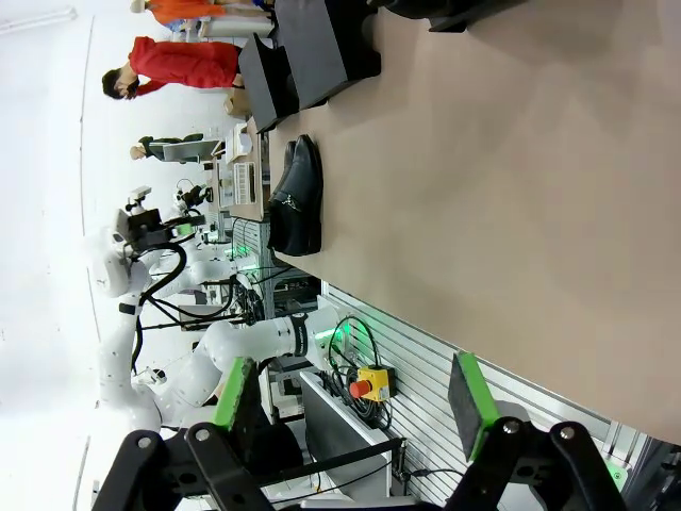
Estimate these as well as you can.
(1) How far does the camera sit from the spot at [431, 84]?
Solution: About 465 millimetres
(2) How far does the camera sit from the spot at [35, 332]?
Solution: About 4162 millimetres
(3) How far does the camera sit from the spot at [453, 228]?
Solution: About 467 millimetres
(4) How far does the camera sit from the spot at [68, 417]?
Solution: About 3696 millimetres
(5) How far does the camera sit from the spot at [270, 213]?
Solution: About 883 millimetres
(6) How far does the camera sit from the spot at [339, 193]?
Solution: About 755 millimetres
